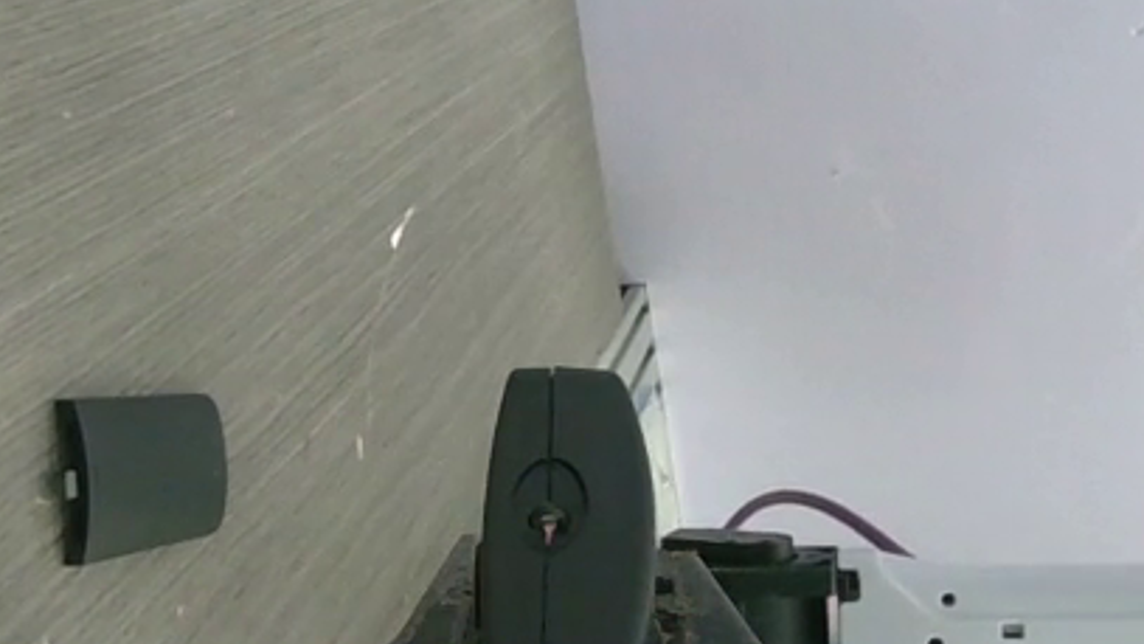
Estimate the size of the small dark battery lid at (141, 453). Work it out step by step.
Physical size ≈ 3.7 cm
Opposite edges: (137, 397), (148, 546)
Size in the image = √((148 − 137)² + (546 − 397)²) = 149 px
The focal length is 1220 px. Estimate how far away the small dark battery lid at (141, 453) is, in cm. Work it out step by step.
Depth = focal length × physical size ÷ size in the image = 1220 × 3.7 ÷ 149 = 30.3 cm
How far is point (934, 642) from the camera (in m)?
0.47
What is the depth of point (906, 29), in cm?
69.1
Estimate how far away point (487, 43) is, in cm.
55.3
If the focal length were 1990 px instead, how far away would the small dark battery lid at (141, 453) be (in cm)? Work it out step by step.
Depth = focal length × physical size ÷ size in the image = 1990 × 3.7 ÷ 149 = 49.4 cm
